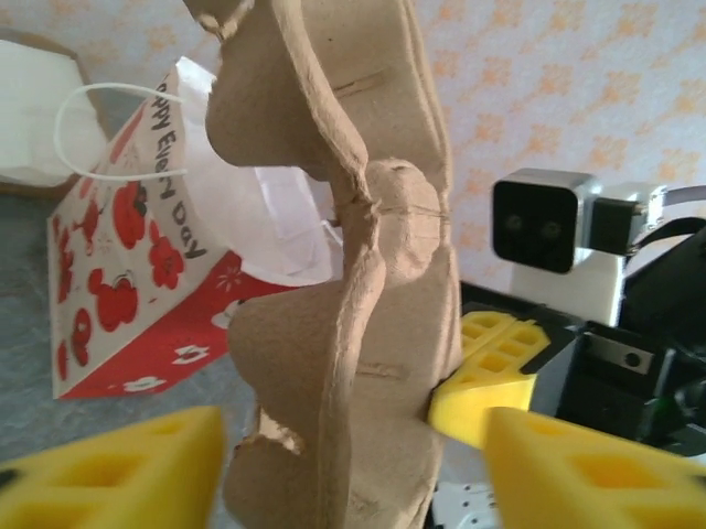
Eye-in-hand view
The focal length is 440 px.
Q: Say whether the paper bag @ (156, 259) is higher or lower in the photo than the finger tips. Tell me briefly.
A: The paper bag @ (156, 259) is higher in the photo.
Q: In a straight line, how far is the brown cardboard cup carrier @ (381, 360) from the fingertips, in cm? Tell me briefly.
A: 6.1cm in a straight line.
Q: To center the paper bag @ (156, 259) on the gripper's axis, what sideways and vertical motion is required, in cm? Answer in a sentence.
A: You'd move 14.9cm left and 6.6cm down.
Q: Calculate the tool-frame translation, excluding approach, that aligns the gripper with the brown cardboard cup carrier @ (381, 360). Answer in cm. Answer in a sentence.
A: It's 1.0cm right and 2.5cm down.
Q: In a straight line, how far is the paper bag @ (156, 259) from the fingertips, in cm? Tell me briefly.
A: 27.7cm in a straight line.
